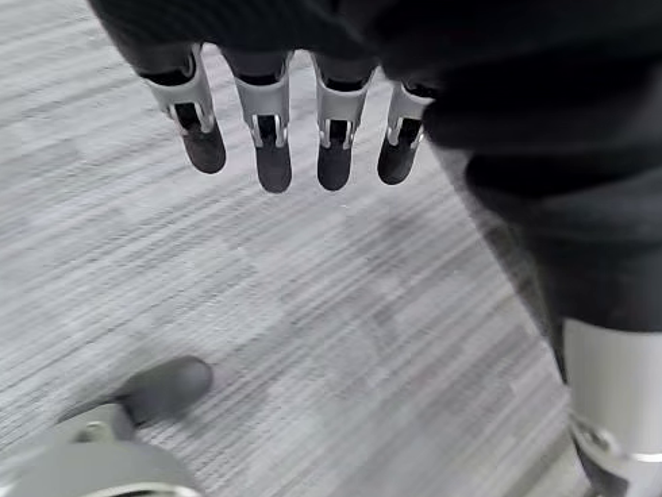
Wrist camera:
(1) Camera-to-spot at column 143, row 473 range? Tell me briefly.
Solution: That's 18cm.
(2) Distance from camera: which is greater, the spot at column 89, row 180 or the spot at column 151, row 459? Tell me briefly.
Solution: The spot at column 89, row 180, it's more distant.
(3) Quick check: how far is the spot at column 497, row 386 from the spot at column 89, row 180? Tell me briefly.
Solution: Estimated: 64cm.
